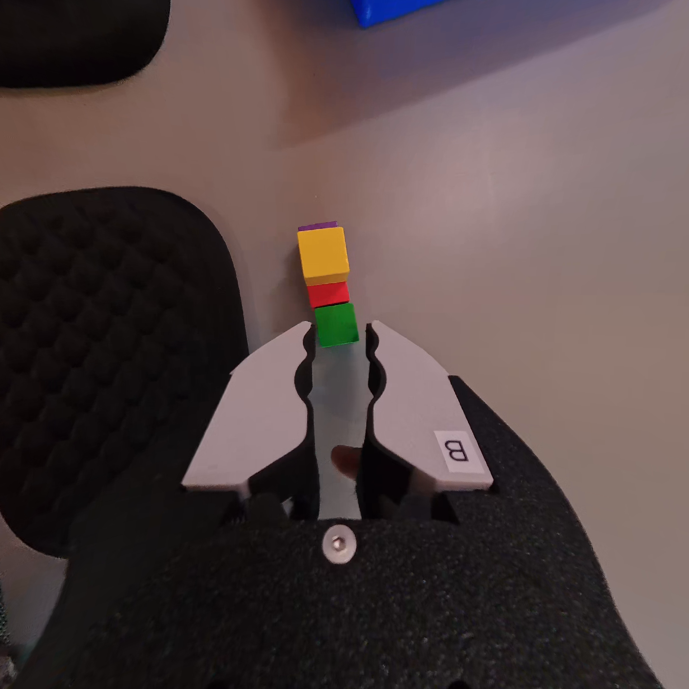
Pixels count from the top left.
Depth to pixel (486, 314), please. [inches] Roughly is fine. Approximately 7 inches
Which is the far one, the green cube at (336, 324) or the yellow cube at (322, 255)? The green cube
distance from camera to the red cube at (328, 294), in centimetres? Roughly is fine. Approximately 14 centimetres
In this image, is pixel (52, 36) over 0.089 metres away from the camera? Yes
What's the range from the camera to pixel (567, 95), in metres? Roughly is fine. Approximately 0.17 metres
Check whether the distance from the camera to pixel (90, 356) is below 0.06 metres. No
